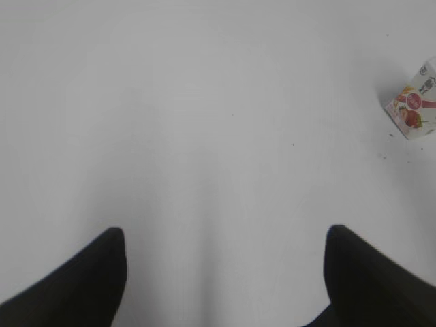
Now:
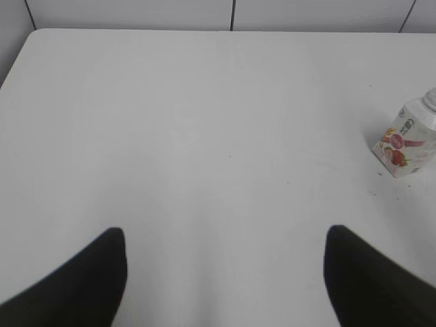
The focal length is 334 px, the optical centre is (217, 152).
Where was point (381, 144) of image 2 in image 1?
[396, 102]
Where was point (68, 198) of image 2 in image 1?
[59, 160]
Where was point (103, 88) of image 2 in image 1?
[93, 36]
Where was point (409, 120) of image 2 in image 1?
[431, 79]
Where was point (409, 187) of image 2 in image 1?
[422, 150]
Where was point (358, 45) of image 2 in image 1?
out of view
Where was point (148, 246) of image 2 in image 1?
[145, 211]
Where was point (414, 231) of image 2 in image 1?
[423, 197]
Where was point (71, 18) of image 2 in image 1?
out of view
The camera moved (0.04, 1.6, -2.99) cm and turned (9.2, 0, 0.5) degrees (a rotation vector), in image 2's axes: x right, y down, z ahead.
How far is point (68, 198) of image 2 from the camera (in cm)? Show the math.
Match in image 1: (59, 160)
Lens distortion: small
Corrected for the turn = (59, 160) rotated by (-9.2, 0, -0.5) degrees = (57, 216)
Disparity in y = 216 - 198 = 18 px
Pixels from centre = 216 - 152 = 64 px
Depth = (focal length * move down - pixels from centre * move ahead) / disparity = (334 * 1.6 - 64 * (-2.99)) / 18 = (534.4 - (-191.36)) / 18 = 725.76 / 18 = 40.3 cm
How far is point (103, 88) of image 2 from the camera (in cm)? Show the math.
Match in image 1: (93, 36)
Lens distortion: small
Corrected for the turn = (93, 36) rotated by (-9.2, 0, -0.5) degrees = (97, 94)
Disparity in x = 97 - 103 = -6 px, too small to triangulate
Estimated depth ≈ 53.6 cm
